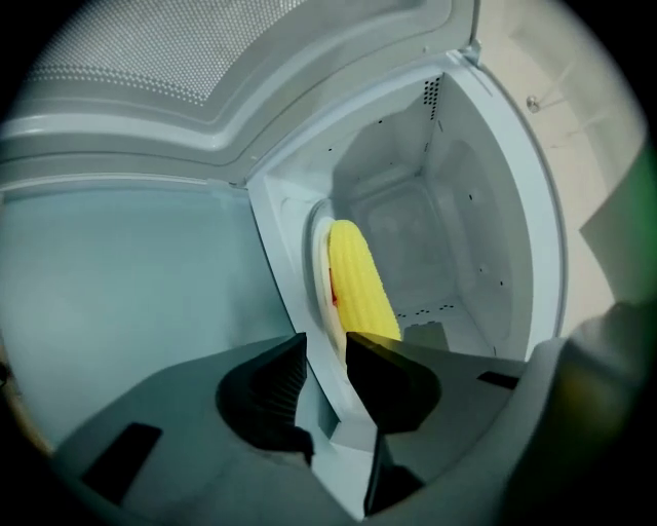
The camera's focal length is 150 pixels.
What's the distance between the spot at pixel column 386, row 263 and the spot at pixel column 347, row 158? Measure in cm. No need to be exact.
Roughly 23 cm in a straight line.

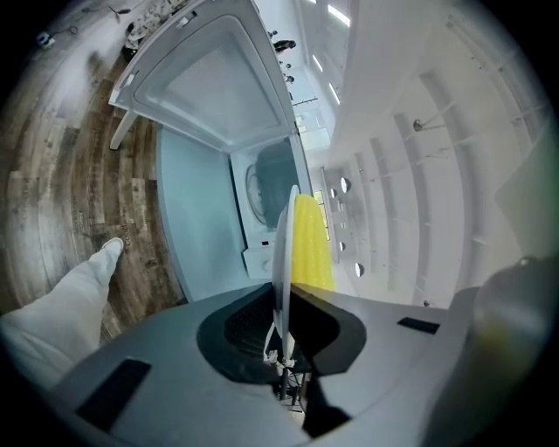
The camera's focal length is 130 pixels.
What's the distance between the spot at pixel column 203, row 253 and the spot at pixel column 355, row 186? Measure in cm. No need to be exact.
Roughly 620 cm in a straight line.

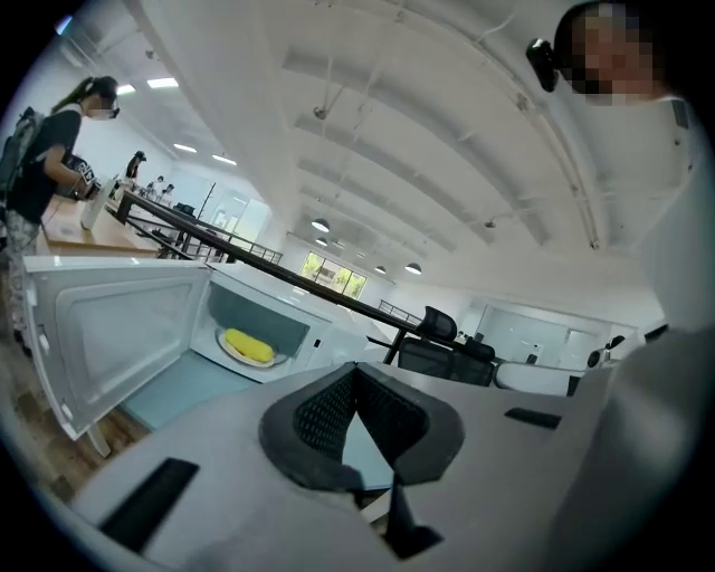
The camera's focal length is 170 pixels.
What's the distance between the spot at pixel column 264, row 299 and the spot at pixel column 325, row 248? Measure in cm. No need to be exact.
Roughly 564 cm in a straight line.

